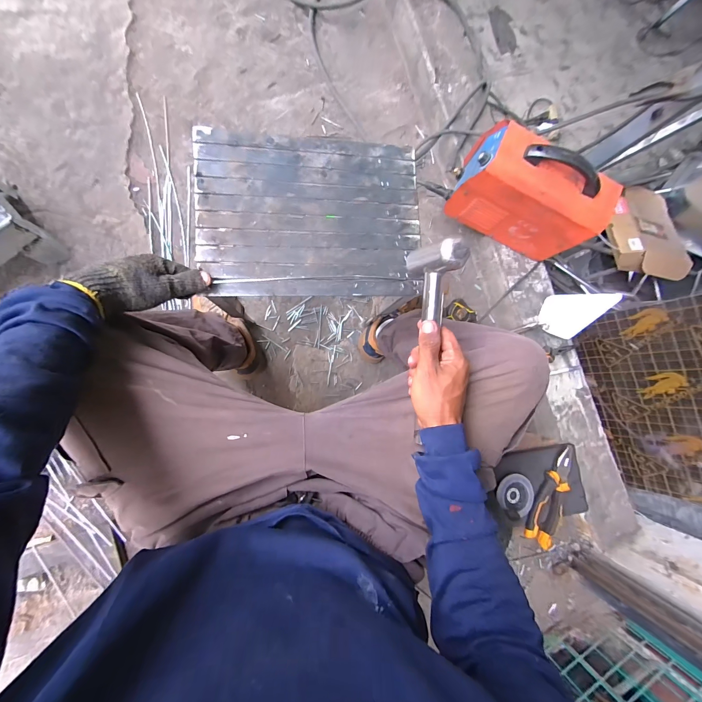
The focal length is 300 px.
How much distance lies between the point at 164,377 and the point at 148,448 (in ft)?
0.272

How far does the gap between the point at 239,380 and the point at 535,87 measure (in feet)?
6.149

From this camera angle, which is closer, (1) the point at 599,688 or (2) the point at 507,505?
(2) the point at 507,505

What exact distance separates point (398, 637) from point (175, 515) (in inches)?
10.88

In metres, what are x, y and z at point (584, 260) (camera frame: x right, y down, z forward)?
(1.021, -0.396, 1.299)

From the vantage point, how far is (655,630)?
0.669m

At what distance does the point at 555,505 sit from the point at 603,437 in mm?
456

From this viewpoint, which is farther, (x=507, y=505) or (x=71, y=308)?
(x=507, y=505)

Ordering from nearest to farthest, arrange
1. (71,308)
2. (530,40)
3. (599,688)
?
(71,308) < (599,688) < (530,40)

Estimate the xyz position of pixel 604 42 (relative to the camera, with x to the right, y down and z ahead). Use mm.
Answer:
(1239, -1507, 1453)

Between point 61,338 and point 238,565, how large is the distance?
0.268m

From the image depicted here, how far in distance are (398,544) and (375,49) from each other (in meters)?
1.303

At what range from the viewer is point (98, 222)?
30.67 inches

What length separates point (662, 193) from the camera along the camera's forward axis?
1138 mm

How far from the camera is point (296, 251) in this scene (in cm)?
45.6

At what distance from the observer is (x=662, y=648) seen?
0.725 m

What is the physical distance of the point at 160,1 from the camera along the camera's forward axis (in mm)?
840

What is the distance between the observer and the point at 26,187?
0.751 meters

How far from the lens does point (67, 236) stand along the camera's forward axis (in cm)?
76.4

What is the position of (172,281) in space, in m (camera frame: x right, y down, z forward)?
(-0.231, -0.090, 0.384)

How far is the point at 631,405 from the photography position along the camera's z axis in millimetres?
864

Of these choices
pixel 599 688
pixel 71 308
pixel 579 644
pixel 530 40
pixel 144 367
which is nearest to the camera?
pixel 71 308
